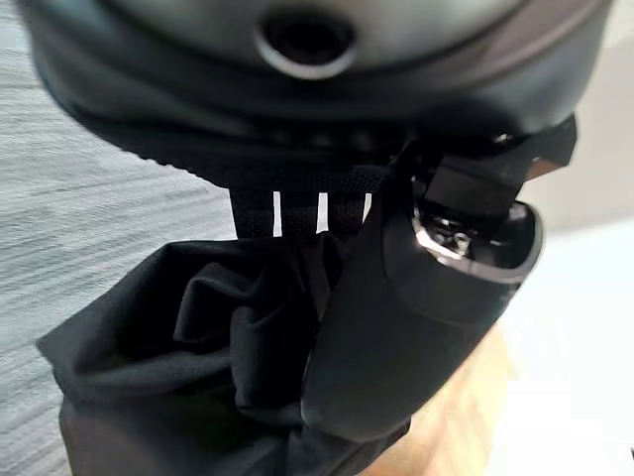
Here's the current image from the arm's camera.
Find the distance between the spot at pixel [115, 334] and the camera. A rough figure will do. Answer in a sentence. Along the camera's viewing axis, the spot at pixel [115, 334] is 9 centimeters out.
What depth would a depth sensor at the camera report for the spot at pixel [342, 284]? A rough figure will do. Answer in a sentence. In this image, the depth of the spot at pixel [342, 284] is roughly 7 centimeters.
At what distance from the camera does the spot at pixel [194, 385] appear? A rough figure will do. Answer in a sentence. In camera coordinates, the spot at pixel [194, 385] has a depth of 9 centimeters.
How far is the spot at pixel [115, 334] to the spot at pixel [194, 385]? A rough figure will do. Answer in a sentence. The distance of the spot at pixel [115, 334] from the spot at pixel [194, 385] is about 3 centimeters.
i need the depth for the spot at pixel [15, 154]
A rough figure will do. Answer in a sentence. Looking through the camera, the spot at pixel [15, 154] is about 49 centimeters away.
